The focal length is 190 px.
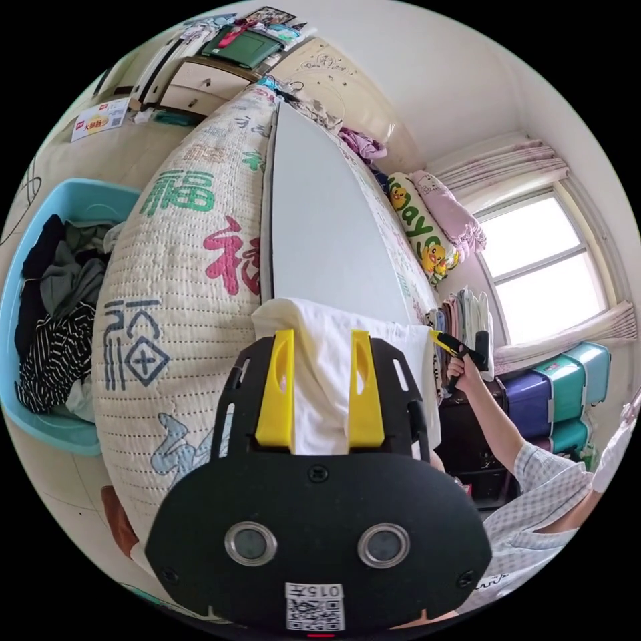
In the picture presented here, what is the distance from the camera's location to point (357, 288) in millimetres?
329

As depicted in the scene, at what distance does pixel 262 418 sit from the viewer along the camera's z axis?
67 millimetres

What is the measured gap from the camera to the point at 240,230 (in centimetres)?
20.1

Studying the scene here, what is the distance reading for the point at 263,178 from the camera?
25.9 cm

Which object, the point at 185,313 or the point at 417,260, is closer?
the point at 185,313

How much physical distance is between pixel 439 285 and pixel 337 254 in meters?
1.776

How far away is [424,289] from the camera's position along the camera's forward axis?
98.2cm

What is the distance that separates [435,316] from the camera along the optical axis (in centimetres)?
75.0

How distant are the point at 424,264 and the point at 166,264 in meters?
1.523

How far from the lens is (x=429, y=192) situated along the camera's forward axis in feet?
3.648

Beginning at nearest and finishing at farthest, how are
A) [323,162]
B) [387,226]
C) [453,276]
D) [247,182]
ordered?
[247,182]
[323,162]
[387,226]
[453,276]

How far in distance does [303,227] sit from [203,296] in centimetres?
19.0

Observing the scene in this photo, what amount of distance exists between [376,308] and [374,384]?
301 mm

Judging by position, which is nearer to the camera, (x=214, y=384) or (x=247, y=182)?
(x=214, y=384)

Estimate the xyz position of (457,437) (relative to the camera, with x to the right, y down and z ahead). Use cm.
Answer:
(89.1, 73.3, 92.0)

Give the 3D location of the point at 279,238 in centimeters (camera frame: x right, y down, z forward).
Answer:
(-5.5, -11.3, 22.0)

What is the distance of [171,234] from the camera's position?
5.31 inches

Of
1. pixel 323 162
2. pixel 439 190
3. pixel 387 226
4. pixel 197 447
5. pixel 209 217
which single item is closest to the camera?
pixel 197 447

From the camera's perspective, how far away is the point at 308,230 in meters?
0.274

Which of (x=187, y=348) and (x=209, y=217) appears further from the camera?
(x=209, y=217)

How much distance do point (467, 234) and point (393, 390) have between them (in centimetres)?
150.1

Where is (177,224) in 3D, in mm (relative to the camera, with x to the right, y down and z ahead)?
(-150, -106, 141)

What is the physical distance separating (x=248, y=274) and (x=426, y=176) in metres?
1.804
